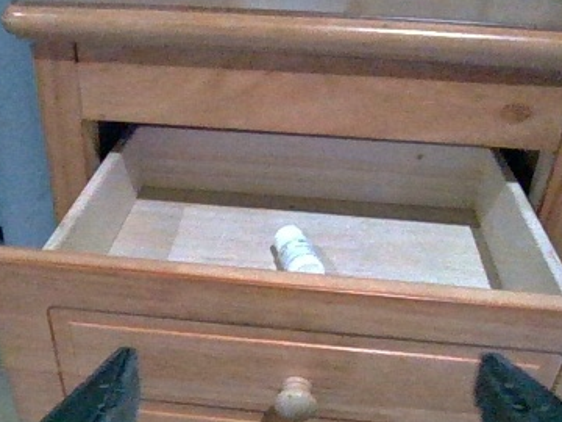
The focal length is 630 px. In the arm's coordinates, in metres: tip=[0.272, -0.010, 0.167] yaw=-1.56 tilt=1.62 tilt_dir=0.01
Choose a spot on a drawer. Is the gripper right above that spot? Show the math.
Drawer: at (386, 350)
Where the gripper would land: below the image
Offset right in the image ~ 0.076 m
Offset up in the image ~ 0.207 m
Image right, in the arm's axes = (cos(yaw), sin(yaw)) = (cos(-1.56), sin(-1.56)) = (0.011, -1.000)
Image up, in the arm's axes = (-sin(yaw), cos(yaw)) = (1.000, 0.011)
Move = offset right * image right + offset up * image up = 0.076 * (0.011, -1.000) + 0.207 * (1.000, 0.011) = (0.208, -0.074) m
New position = tip + move = (0.272, -0.010) + (0.208, -0.074) = (0.480, -0.084) m
Distance to move = sqrt(0.208**2 + (-0.074)**2) = 0.221 m
Lined up (within 0.02 m)? 0.221 >= 0.02, so no
